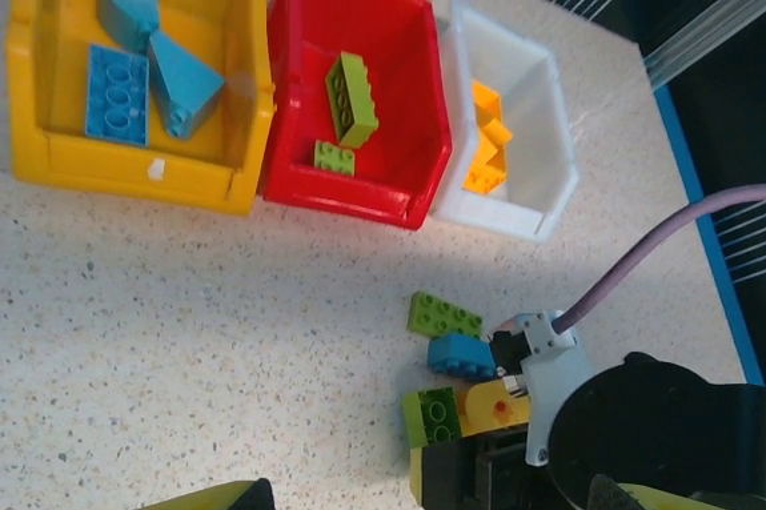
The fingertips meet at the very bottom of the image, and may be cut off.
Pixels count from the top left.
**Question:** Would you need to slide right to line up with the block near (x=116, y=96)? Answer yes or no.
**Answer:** No.

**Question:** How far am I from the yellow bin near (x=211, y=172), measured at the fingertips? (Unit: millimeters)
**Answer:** Roughly 272 millimeters.

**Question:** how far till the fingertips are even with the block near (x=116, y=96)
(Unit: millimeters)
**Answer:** The block near (x=116, y=96): 263 millimeters.

